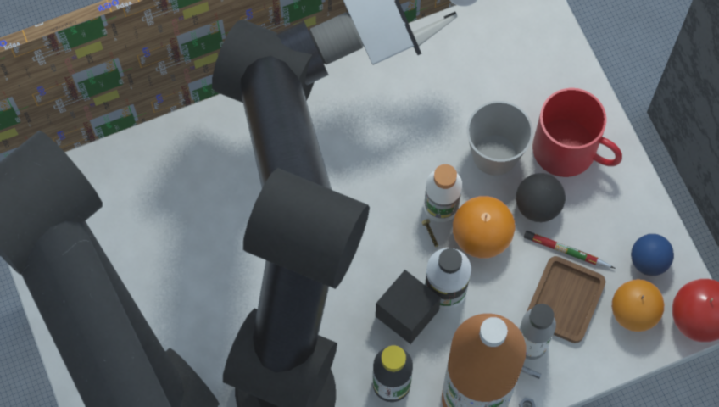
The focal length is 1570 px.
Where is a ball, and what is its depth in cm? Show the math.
Position in the image: (540, 197)
Edge pixels: (515, 197), (565, 197)
Size in the image = 565 - 515 = 50 px
Actual size ~ 6.5 cm
Distance from the camera = focal length * actual size / size in the image = 1570 * 6.5 / 50 = 204.1 cm
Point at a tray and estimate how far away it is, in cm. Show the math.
Position in the image: (569, 296)
Edge pixels: (537, 287), (593, 311)
Size in the image = sqrt((593 - 537)**2 + (311 - 287)**2) = 61 px
Actual size ~ 8.0 cm
Distance from the camera = focal length * actual size / size in the image = 1570 * 8.0 / 61 = 205.9 cm
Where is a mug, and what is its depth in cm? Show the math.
Position in the image: (572, 129)
Edge pixels: (562, 89), (582, 172)
Size in the image = sqrt((582 - 562)**2 + (172 - 89)**2) = 85 px
Actual size ~ 12.1 cm
Distance from the camera = focal length * actual size / size in the image = 1570 * 12.1 / 85 = 223.5 cm
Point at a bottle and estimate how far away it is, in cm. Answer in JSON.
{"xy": [537, 330], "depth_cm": 197.4}
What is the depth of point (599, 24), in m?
3.133
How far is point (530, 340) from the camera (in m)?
1.999
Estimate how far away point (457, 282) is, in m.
2.014
